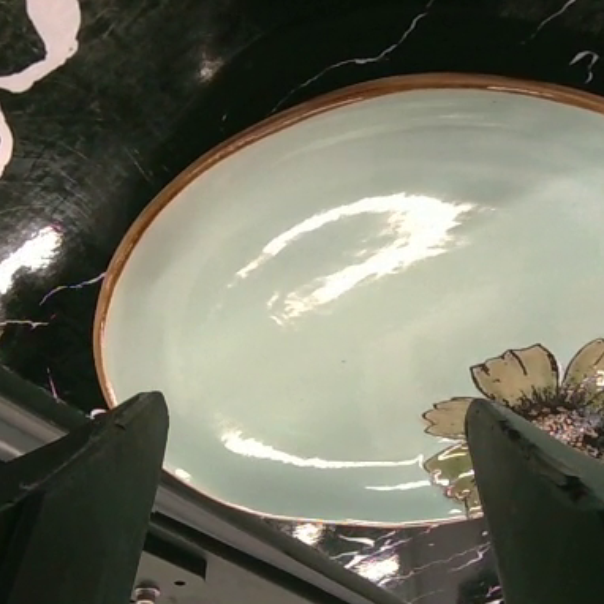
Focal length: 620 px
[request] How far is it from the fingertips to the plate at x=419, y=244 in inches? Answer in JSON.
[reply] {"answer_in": 2.4}
